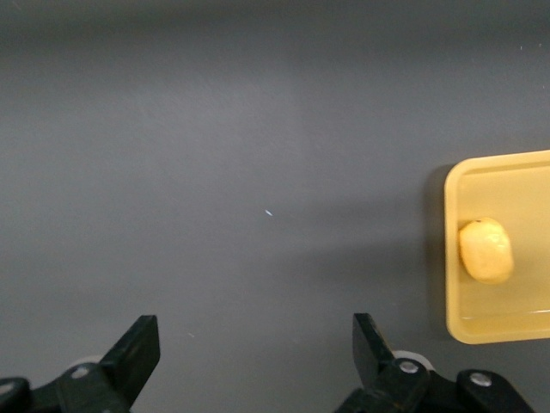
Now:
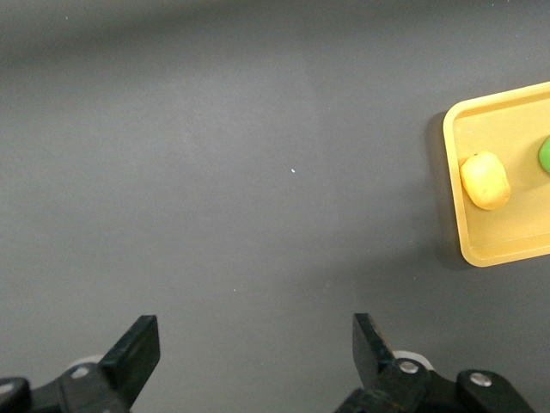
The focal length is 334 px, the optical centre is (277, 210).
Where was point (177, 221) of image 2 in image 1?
[132, 254]
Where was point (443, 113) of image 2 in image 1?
[447, 166]
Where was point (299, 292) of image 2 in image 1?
[261, 345]
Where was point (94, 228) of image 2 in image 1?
[37, 250]
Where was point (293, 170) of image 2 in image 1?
[268, 213]
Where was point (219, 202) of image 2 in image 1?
[181, 238]
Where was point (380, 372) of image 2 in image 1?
on the gripper
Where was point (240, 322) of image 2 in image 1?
[193, 369]
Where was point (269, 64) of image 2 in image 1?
[252, 87]
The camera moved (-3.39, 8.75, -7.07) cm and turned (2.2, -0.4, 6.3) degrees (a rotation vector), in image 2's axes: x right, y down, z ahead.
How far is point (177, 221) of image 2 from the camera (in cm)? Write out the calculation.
Match in image 1: (132, 254)
Lens distortion: small
With the camera's turn undone = (132, 254) rotated by (-2.2, 0.4, -6.3) degrees = (140, 283)
Shift in y = 283 - 221 = 62 px
Pixels from centre = 283 - 210 = 73 px
Depth = (focal length * move down - pixels from centre * move ahead) / shift = (334 * 8.75 - 73 * (-7.07)) / 62 = (2922.5 - (-516.11)) / 62 = 3438.61 / 62 = 55.5 cm
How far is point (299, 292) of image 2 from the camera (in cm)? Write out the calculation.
Match in image 1: (261, 345)
Lens distortion: small
With the camera's turn undone = (261, 345) rotated by (-2.2, 0.4, -6.3) degrees = (279, 361)
Shift in y = 361 - 292 = 69 px
Pixels from centre = 361 - 210 = 151 px
Depth = (focal length * move down - pixels from centre * move ahead) / shift = (334 * 8.75 - 151 * (-7.07)) / 69 = (2922.5 - (-1067.57)) / 69 = 3990.07 / 69 = 57.8 cm
